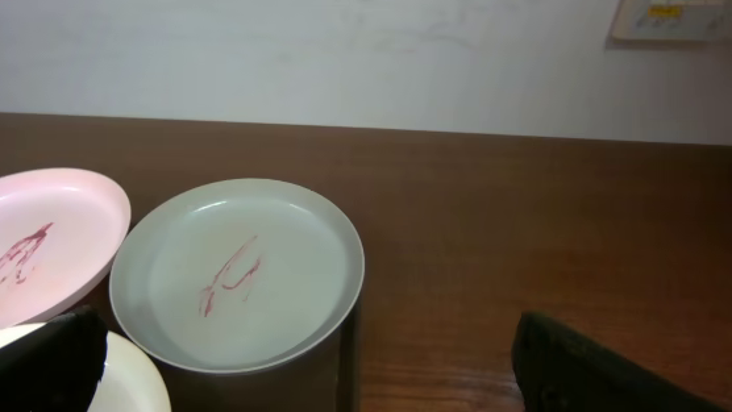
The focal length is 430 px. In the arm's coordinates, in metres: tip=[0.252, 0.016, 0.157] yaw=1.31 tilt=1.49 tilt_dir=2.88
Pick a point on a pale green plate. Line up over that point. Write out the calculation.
Pale green plate: at (235, 273)
Where the gripper would land: below the picture
Offset right in the picture ≈ -0.055 m
Offset up in the picture ≈ 0.189 m
Picture right, in the arm's axes = (cos(yaw), sin(yaw)) = (cos(1.31), sin(1.31)) = (0.258, 0.966)
Picture up, in the arm's axes = (-sin(yaw), cos(yaw)) = (-0.966, 0.258)
Move = offset right × picture right + offset up × picture up = -0.055 × (0.258, 0.966) + 0.189 × (-0.966, 0.258) = (-0.197, -0.004) m
Goal = tip + move = (0.252, 0.016) + (-0.197, -0.004) = (0.055, 0.012) m
Length of the move = √((-0.197)² + (-0.004)²) = 0.197 m
Already lined up (within 0.02 m)? 0.197 ≥ 0.02, so no
